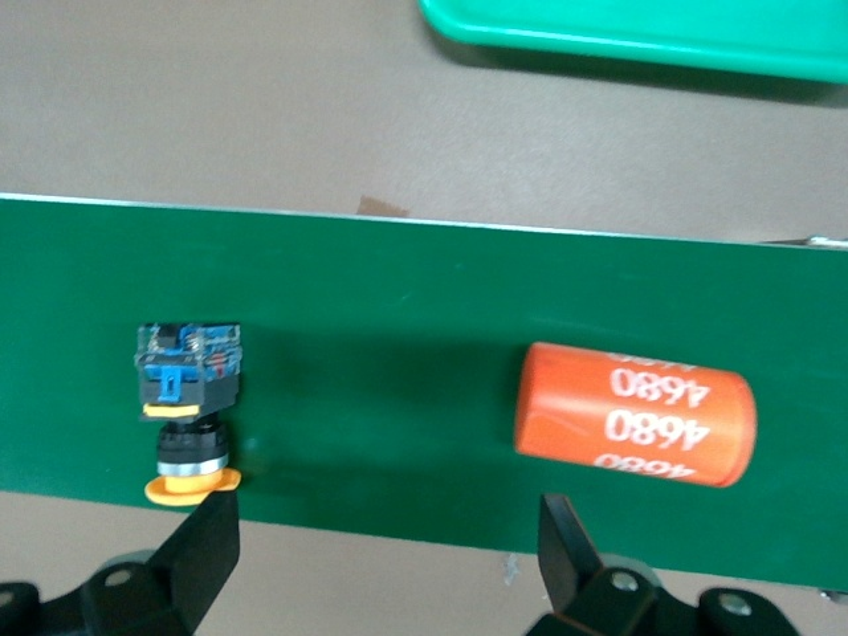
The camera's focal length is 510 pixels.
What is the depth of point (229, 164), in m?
0.300
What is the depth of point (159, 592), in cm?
10.5
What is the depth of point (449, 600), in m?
0.320
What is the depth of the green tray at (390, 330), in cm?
23.6
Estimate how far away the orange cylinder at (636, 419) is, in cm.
19.0
